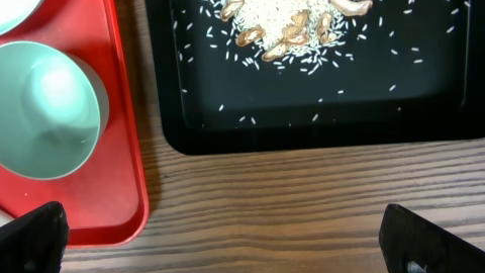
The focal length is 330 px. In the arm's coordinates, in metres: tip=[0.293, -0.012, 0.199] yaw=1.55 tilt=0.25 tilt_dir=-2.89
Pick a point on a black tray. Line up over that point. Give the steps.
Black tray: at (450, 103)
Spot straight below the gripper: (240, 95)
Offset right in the image ≈ 0.180 m
Offset up in the image ≈ -0.003 m
Image right, in the arm's axes = (cos(yaw), sin(yaw)) = (cos(1.55), sin(1.55)) = (0.021, 1.000)
Image up, in the arm's axes = (-sin(yaw), cos(yaw)) = (-1.000, 0.021)
Move = offset right × image right + offset up × image up = 0.180 × (0.021, 1.000) + (-0.003) × (-1.000, 0.021) = (0.007, 0.180) m
Goal = tip + move = (0.293, -0.012) + (0.007, 0.180) = (0.300, 0.168) m
Length of the move = √(0.007² + 0.180²) = 0.180 m
Lined up before moving (within 0.02 m)? 0.180 ≥ 0.02, so no
